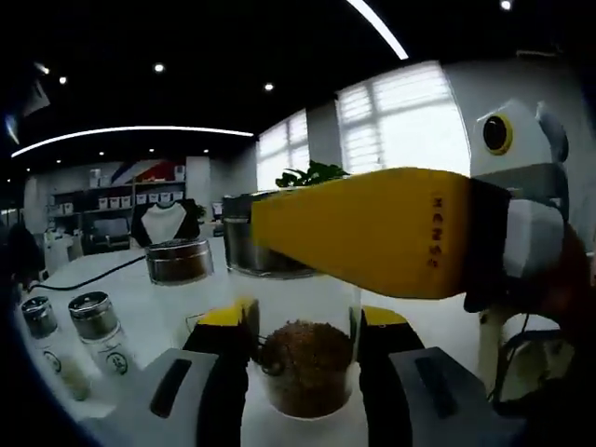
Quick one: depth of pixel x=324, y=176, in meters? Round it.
~0.9 m
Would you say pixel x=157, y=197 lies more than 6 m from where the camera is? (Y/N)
N
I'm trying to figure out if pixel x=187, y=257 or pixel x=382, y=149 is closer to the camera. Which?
pixel x=187, y=257
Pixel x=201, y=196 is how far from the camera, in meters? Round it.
~4.6 m
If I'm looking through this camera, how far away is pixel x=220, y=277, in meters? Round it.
~0.4 m
